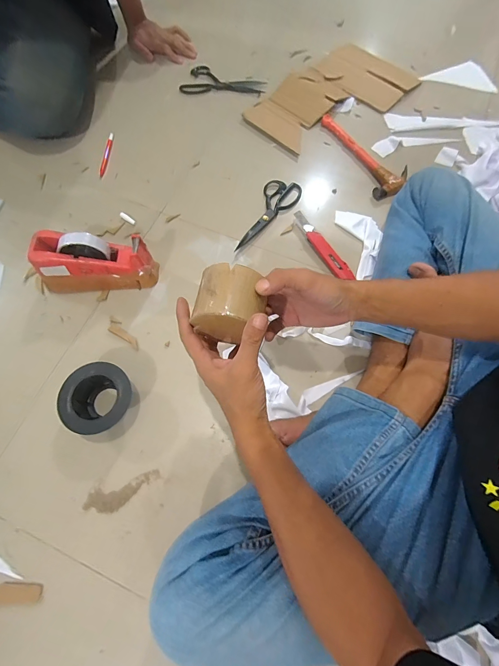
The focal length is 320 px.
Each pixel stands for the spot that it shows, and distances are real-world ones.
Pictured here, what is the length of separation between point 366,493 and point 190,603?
21.8 cm

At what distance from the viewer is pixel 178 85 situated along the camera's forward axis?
84.7cm

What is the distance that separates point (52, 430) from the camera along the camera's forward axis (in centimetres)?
52.1

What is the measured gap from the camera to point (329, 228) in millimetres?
669

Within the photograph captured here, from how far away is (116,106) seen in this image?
0.82 m

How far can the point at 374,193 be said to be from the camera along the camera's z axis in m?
0.69

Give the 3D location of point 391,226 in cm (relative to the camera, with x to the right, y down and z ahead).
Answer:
(26.0, -19.4, 57.6)

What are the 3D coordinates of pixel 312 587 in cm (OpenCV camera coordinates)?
(5.6, 22.6, 28.1)

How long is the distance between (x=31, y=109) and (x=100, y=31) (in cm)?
46.4

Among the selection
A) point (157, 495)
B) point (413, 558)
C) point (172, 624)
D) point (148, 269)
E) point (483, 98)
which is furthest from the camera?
point (483, 98)

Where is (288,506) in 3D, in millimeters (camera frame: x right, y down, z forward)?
(38, 165, 302)

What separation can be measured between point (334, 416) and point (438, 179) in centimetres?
43.3

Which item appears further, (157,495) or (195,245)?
(195,245)

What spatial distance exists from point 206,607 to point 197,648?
0.110 ft

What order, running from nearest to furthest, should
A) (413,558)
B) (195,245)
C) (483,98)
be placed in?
(413,558) < (195,245) < (483,98)

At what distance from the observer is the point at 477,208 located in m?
0.51

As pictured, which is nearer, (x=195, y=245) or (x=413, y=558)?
(x=413, y=558)

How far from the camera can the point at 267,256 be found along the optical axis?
639 millimetres

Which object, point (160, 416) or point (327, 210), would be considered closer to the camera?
point (160, 416)

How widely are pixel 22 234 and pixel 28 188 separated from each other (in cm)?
13.0

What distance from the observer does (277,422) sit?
1.521ft

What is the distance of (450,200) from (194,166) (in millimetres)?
536

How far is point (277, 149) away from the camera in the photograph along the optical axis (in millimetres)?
754
